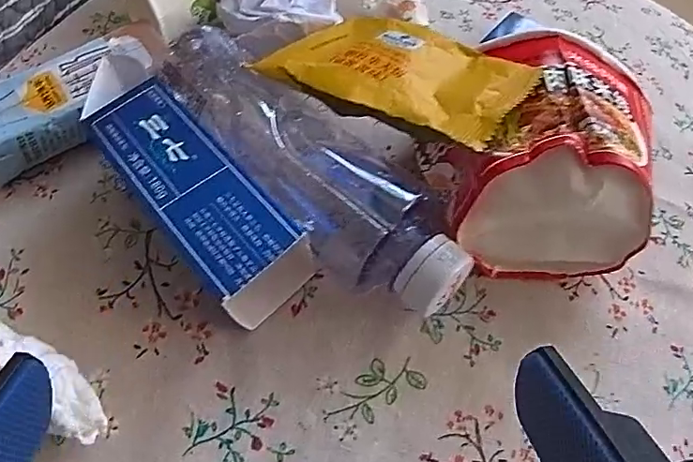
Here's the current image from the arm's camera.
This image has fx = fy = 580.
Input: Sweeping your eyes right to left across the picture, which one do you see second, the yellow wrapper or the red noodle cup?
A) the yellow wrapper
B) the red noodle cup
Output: A)
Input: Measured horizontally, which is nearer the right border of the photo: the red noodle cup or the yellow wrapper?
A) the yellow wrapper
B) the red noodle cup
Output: B)
